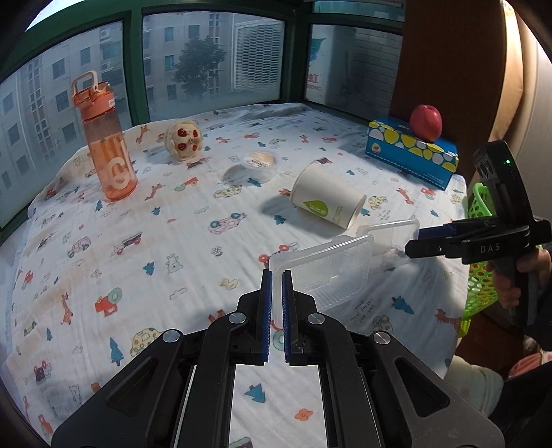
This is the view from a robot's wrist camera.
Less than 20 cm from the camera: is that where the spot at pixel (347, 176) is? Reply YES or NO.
NO.
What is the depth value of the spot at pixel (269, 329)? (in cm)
7.8 cm.
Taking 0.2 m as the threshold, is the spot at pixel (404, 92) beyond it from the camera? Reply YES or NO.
YES.
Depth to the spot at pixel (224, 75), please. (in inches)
22.6 in.
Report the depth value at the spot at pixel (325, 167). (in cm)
40.3 cm.
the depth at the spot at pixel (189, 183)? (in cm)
34.3 cm.
